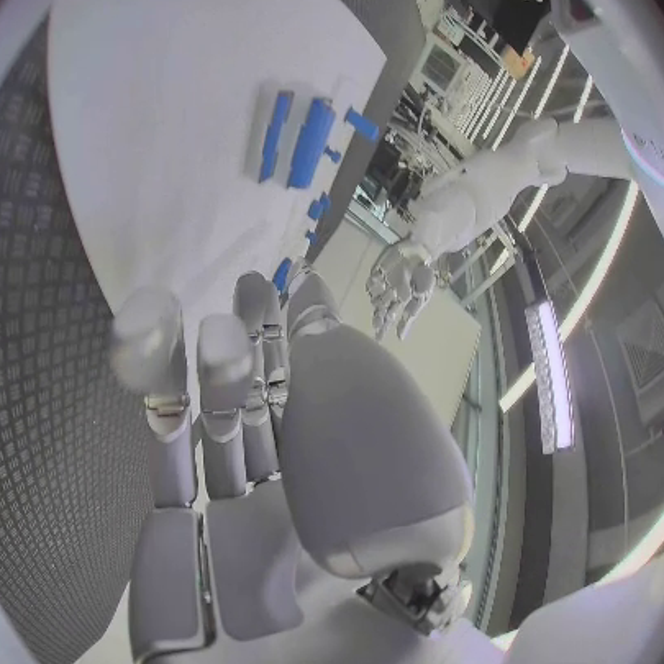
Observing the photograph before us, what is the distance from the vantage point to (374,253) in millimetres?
1391

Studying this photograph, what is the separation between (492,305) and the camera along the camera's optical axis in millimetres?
2118

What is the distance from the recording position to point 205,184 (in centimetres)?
10.5

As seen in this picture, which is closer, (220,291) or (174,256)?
(174,256)

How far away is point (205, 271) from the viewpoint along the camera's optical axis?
0.156 meters

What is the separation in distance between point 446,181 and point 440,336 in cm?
114.1

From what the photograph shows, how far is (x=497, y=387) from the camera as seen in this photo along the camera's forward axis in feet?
5.953

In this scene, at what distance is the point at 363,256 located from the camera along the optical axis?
54.29 inches

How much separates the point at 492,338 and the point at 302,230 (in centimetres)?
246.9

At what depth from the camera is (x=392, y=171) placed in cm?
167.8

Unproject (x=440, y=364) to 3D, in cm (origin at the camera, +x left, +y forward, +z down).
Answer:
(-70.9, 134.9, 16.7)

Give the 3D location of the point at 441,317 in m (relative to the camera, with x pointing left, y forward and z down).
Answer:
(-0.721, 1.357, -0.081)

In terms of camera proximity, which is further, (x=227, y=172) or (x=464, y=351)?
(x=464, y=351)

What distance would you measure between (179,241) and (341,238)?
1.326 m

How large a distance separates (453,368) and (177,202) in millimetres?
1579

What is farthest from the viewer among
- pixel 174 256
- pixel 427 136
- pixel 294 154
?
pixel 427 136

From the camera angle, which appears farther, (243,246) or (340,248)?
(340,248)

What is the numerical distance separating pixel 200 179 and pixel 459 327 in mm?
1592

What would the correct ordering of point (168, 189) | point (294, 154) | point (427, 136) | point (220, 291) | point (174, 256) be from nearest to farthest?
point (168, 189)
point (174, 256)
point (294, 154)
point (220, 291)
point (427, 136)

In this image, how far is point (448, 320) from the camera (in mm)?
1365

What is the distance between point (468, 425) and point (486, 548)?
37.54 inches

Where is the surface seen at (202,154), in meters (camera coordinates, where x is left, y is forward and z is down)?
(0.067, 0.091, -0.076)

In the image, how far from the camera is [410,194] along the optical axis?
1837 mm
